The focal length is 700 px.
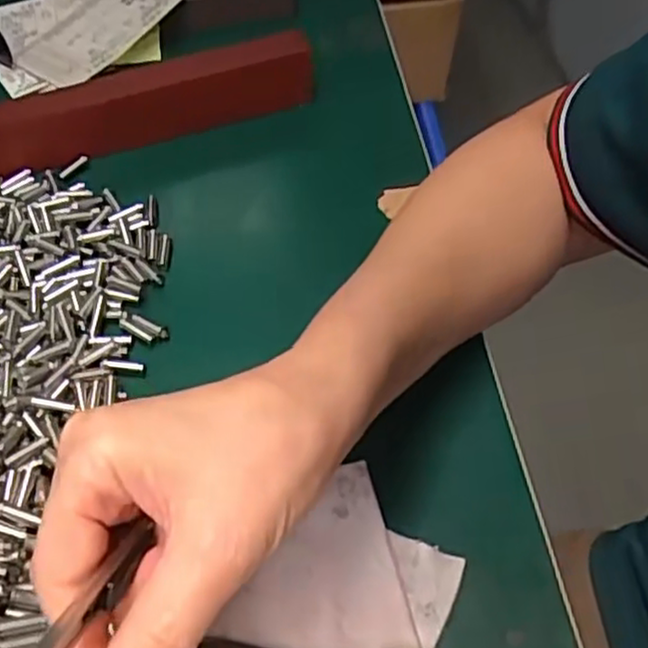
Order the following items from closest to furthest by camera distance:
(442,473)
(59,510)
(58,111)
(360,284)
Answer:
(59,510), (360,284), (442,473), (58,111)

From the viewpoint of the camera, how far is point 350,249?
0.47 metres

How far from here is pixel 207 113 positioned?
1.366 ft

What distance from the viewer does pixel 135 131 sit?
410 mm

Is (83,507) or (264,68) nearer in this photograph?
(83,507)

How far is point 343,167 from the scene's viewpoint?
1.504ft

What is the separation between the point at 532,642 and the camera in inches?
9.97

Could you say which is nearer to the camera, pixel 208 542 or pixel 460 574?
pixel 208 542

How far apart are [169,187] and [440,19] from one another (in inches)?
26.40

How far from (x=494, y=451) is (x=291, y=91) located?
248 mm

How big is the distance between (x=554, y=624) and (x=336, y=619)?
7.3cm

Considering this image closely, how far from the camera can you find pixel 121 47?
45.8 cm

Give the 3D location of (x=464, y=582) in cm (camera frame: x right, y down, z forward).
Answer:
(4.9, 9.2, 26.5)

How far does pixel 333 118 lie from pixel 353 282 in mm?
227

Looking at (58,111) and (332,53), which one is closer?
(58,111)

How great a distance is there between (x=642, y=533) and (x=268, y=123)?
0.33 m

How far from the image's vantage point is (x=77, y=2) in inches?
19.88

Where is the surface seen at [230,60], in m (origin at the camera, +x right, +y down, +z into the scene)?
(-0.054, -0.153, 0.400)

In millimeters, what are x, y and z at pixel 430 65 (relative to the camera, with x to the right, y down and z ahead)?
(148, -368, 1026)

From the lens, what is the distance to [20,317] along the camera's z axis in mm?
325

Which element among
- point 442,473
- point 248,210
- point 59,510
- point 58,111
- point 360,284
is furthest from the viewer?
point 248,210

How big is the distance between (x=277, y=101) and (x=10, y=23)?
240 millimetres

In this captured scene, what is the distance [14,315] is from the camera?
0.32 m
